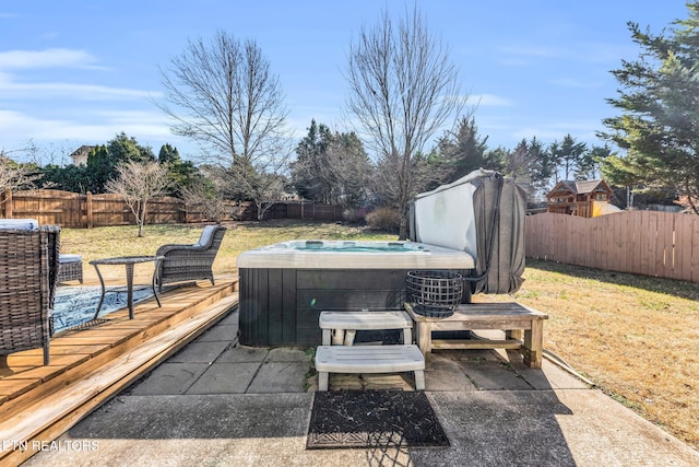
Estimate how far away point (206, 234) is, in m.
4.324
